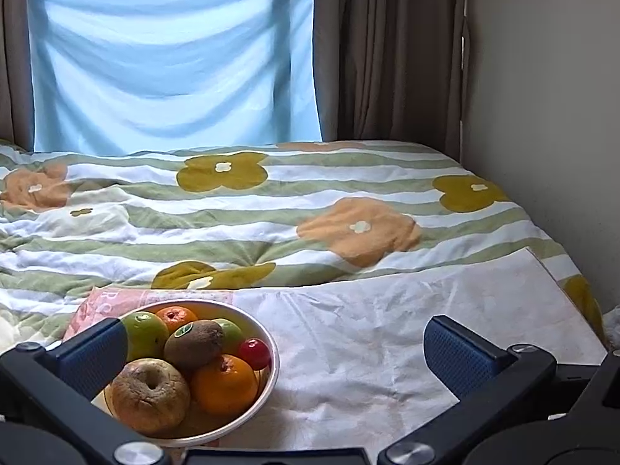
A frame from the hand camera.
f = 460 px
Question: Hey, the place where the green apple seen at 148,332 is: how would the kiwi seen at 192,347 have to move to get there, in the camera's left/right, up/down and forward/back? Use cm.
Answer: Left: 4.6cm, up: 0.6cm, forward: 2.0cm.

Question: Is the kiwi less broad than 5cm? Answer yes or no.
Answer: Yes.

